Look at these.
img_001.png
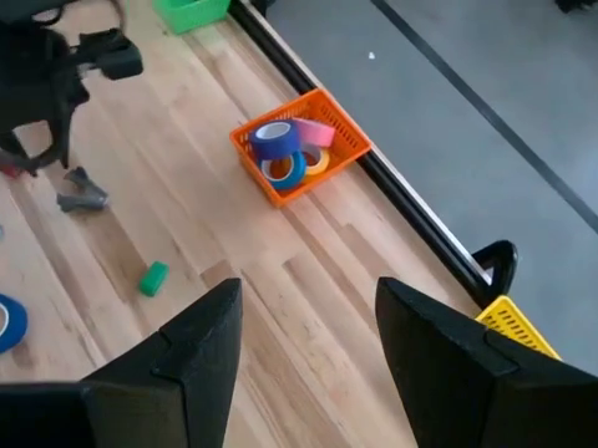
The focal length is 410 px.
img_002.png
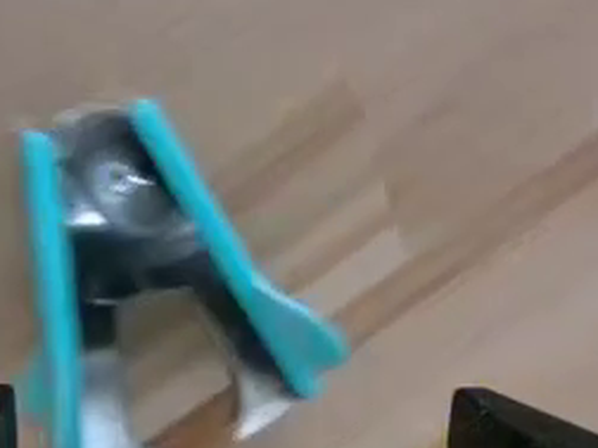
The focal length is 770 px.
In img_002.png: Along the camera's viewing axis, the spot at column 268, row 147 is 12.7 cm out.
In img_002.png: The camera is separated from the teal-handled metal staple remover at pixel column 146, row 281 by 11.0 cm.
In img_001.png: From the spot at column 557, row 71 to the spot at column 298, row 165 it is 218.5 cm.
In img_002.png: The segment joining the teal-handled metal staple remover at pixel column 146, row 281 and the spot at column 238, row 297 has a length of 1.5 cm.
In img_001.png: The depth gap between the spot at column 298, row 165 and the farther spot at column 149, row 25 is 10.0 cm.
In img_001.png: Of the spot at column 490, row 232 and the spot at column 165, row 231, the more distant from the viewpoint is the spot at column 490, row 232.
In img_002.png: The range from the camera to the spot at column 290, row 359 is 12.0 cm.
